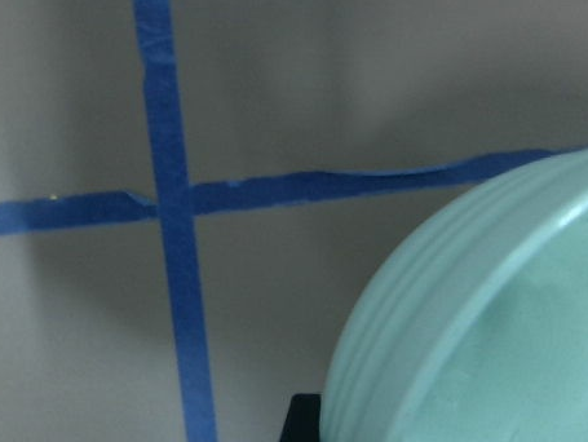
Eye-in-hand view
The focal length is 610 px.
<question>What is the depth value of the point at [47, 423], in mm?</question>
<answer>191 mm</answer>
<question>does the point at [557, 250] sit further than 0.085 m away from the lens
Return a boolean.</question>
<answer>true</answer>
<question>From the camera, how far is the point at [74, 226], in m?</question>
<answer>0.181 m</answer>
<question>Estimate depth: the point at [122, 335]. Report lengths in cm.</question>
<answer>18.9 cm</answer>
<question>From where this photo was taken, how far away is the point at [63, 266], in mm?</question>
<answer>183 mm</answer>
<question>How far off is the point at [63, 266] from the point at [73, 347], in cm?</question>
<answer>2.6 cm</answer>
